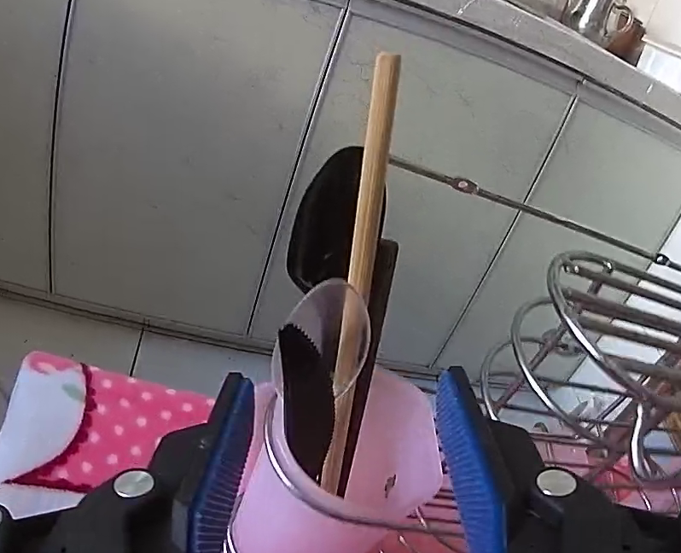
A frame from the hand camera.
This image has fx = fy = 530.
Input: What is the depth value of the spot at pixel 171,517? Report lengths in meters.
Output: 0.073
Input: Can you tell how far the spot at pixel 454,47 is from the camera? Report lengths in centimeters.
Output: 69.7
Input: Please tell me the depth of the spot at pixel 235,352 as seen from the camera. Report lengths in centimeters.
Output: 104.1
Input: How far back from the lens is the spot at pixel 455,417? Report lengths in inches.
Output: 4.1
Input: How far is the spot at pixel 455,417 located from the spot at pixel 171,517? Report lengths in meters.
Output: 0.060
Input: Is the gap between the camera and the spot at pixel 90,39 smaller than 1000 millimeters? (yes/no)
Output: yes
